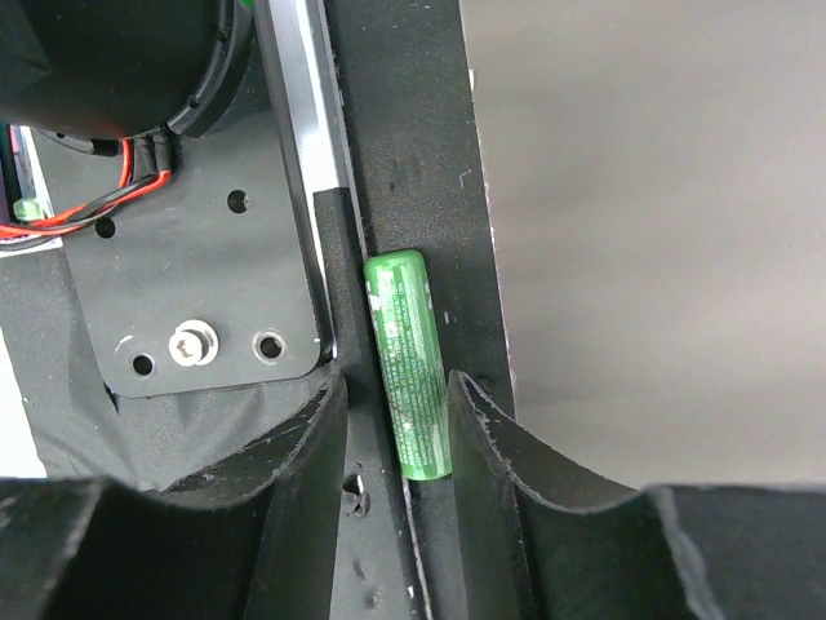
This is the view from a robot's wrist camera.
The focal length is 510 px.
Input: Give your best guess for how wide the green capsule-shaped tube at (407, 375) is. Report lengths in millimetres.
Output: approximately 18 millimetres
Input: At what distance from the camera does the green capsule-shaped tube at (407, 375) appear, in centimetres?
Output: approximately 14.6 centimetres
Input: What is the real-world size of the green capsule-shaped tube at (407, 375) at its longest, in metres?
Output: approximately 0.069 metres
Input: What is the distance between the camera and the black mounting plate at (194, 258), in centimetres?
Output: approximately 13.6 centimetres
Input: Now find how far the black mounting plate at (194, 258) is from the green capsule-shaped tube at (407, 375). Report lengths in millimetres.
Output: approximately 67 millimetres
